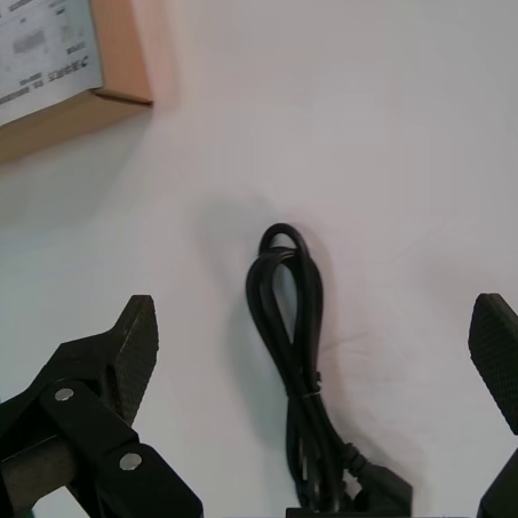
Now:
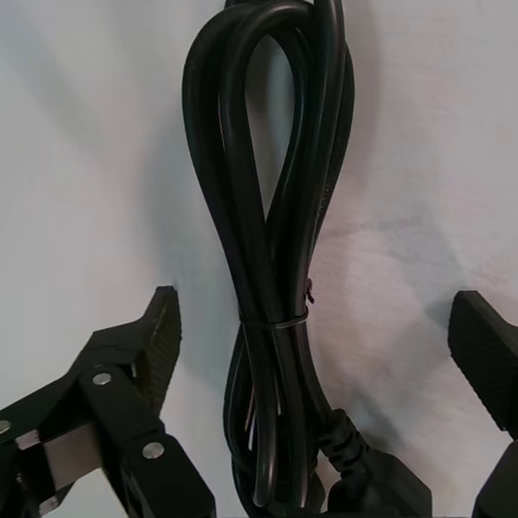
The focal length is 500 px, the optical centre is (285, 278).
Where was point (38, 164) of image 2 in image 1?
[167, 337]
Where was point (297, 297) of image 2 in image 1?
[313, 380]
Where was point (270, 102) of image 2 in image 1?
[285, 290]
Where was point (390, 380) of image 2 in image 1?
[376, 423]
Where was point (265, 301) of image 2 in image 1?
[297, 385]
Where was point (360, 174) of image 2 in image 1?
[334, 316]
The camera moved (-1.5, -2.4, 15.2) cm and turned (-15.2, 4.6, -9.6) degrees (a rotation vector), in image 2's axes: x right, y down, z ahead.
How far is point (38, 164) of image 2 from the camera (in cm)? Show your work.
In image 1: (167, 337)
Lens distortion: small
Without the rotation = (167, 337) rotated by (15.2, -4.6, 9.6) degrees = (125, 179)
Parallax in x = 125 - 38 = 87 px
Pixels from centre = 125 - 285 = -160 px
Depth = (focal length * move right - pixels from centre * move ahead) / parallax = (500 * (-1.5) - (-160) * 15.2) / 87 = (-750 - (-2432)) / 87 = 1682 / 87 = 19.3 cm
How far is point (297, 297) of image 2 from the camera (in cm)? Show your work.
In image 1: (313, 380)
Lens distortion: small
Without the rotation = (313, 380) rotated by (15.2, -4.6, 9.6) degrees = (267, 246)
Parallax in y = 246 - 297 = -51 px
Pixels from centre = 246 - 278 = -32 px
Depth = (focal length * move down - pixels from centre * move ahead) / parallax = (500 * (-2.4) - (-32) * 15.2) / (-51) = (-1200 - (-486.4)) / (-51) = -713.6 / (-51) = 14.0 cm
